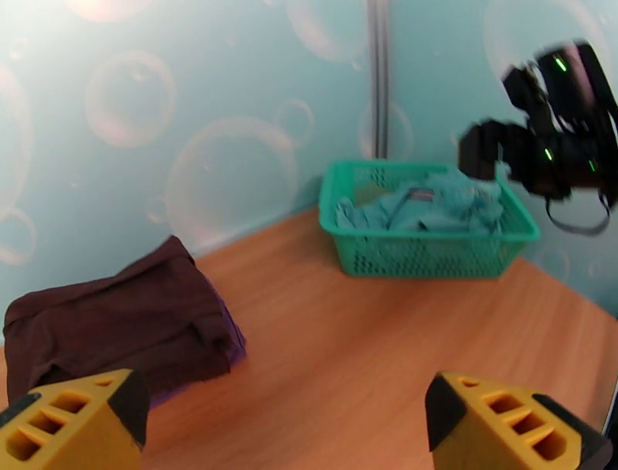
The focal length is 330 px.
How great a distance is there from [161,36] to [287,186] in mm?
397

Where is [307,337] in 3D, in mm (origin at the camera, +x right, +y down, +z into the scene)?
(22, 129, 406)

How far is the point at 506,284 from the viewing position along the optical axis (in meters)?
0.436

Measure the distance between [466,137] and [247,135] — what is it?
0.396 metres

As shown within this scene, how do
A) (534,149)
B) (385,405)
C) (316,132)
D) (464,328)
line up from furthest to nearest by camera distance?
(316,132) > (464,328) > (385,405) > (534,149)

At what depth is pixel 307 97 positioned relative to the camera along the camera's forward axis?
615mm

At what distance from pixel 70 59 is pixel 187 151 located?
0.883 ft

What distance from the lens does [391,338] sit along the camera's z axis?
0.389 metres

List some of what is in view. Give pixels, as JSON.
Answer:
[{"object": "purple cloth", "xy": [231, 341]}]

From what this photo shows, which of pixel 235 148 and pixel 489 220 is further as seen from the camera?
pixel 235 148

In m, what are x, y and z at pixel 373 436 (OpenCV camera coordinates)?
(0.086, 0.206, 0.281)

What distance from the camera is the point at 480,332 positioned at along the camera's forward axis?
372 millimetres

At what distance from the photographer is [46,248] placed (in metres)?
0.431

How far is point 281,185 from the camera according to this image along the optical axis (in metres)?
0.670

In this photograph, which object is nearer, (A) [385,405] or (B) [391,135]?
(A) [385,405]

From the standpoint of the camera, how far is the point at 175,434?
0.956 feet

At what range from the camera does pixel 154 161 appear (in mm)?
499

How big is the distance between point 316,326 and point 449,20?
2.085 feet
